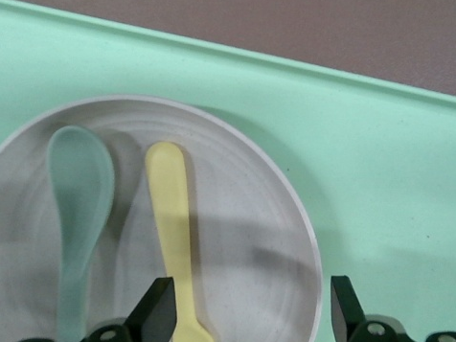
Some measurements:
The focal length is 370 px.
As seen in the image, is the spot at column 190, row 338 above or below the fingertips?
Below

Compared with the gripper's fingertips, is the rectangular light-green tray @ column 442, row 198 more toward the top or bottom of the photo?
Top

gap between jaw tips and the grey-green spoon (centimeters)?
11.5 centimetres

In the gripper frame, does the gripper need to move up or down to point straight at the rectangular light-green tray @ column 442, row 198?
Up

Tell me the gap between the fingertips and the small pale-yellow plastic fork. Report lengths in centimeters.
8.1 centimetres

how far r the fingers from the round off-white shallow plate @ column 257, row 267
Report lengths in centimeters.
5.1 centimetres

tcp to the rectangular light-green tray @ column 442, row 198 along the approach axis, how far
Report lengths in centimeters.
4.5 centimetres

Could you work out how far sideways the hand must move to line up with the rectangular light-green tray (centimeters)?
Right by 10.3 centimetres

